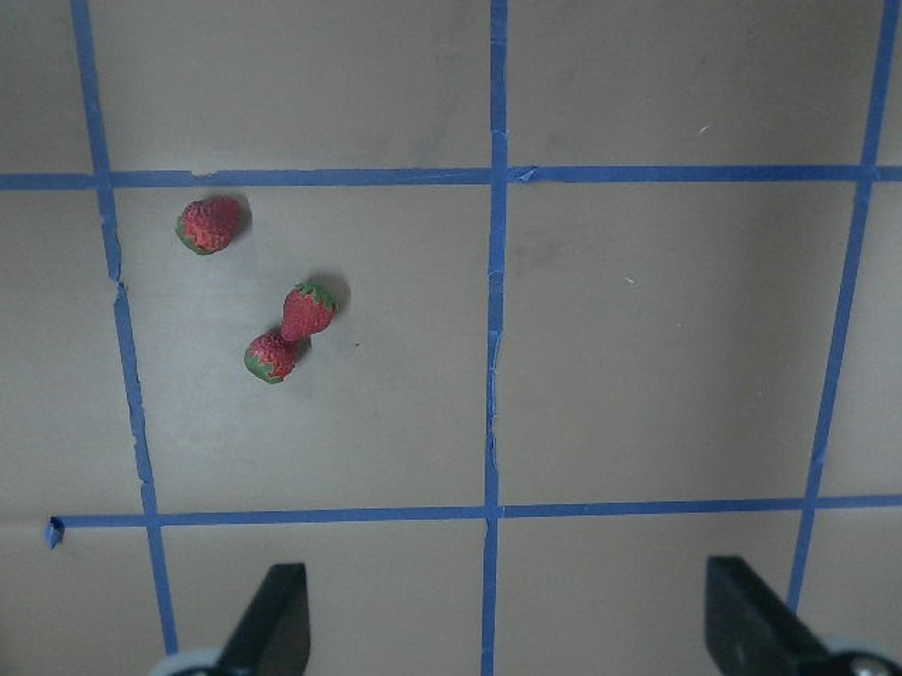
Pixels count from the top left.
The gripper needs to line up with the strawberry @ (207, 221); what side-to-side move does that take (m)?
Just about 0.16 meters left.
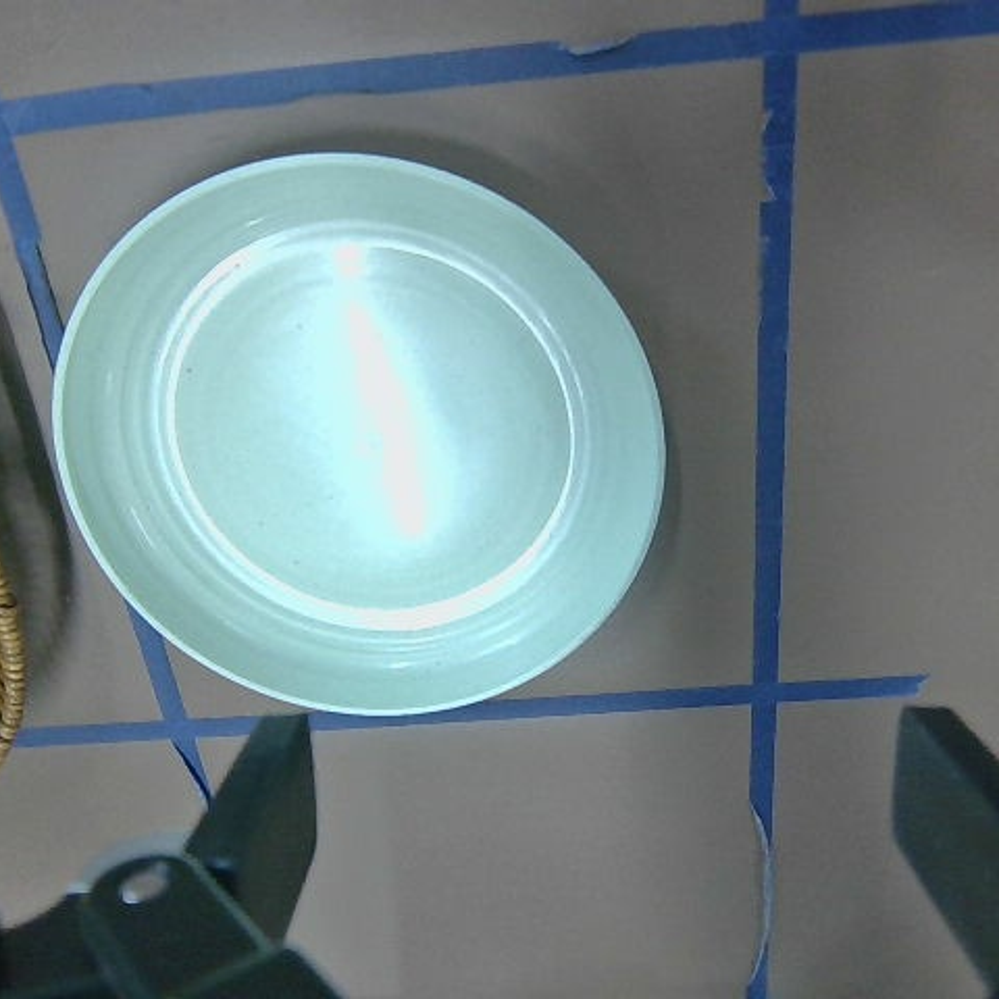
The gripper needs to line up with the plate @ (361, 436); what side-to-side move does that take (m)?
Just about 0.07 meters left.
